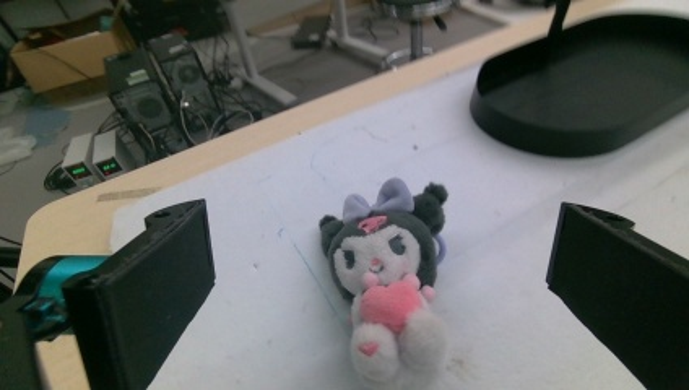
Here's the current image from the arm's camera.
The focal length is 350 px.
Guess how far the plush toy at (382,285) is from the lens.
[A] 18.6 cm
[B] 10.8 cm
[A] 18.6 cm
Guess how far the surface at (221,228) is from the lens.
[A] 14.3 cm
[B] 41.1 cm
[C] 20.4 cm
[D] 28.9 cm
[D] 28.9 cm
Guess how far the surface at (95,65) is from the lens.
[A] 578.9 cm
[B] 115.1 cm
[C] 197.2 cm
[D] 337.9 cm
[C] 197.2 cm
